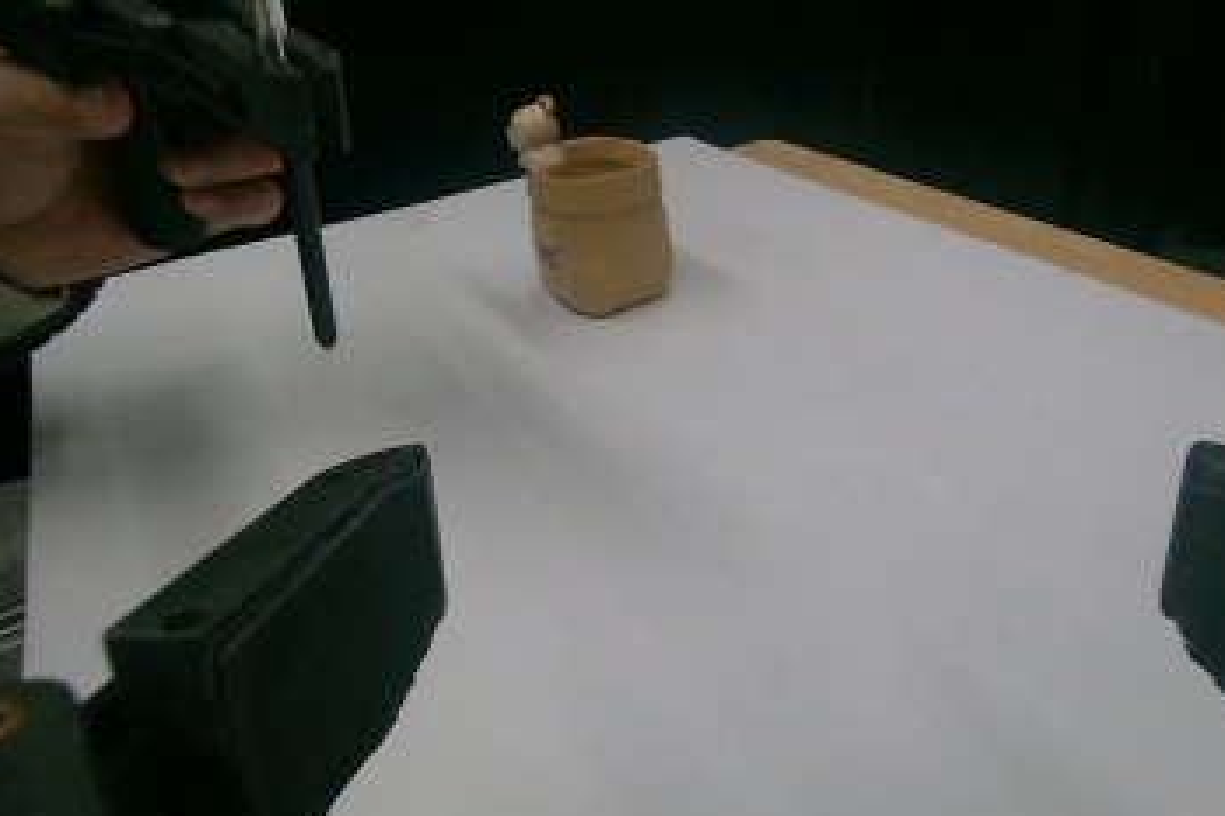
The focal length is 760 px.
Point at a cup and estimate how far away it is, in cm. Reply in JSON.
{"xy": [603, 229], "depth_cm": 39.7}
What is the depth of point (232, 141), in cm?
26.9
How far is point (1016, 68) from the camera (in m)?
1.287
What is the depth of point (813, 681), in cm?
23.0
